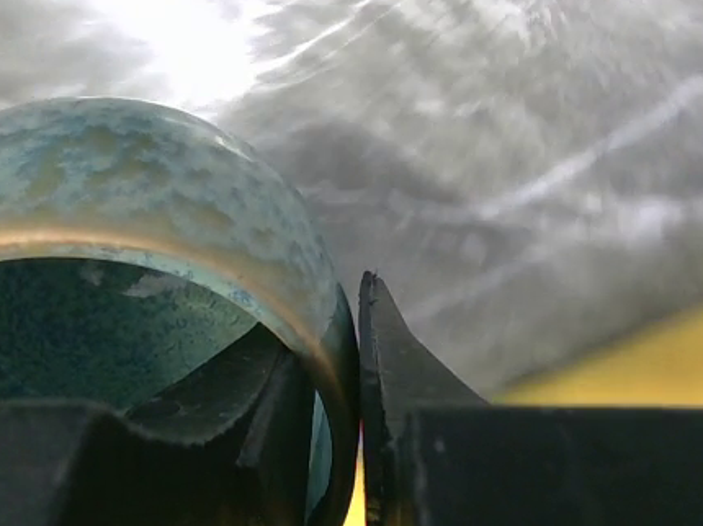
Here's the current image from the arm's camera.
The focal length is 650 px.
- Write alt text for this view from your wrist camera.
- Dark gripper jaws straddle the rim of a glazed teal vessel above a shiny grey surface with a patch of yellow beside it.
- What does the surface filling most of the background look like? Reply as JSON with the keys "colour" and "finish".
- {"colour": "grey", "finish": "shiny"}
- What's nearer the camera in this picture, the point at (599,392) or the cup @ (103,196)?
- the cup @ (103,196)
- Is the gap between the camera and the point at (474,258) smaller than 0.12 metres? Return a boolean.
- false
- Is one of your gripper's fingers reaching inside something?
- Yes, one finger is inside.
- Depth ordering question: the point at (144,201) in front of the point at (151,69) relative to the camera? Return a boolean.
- true
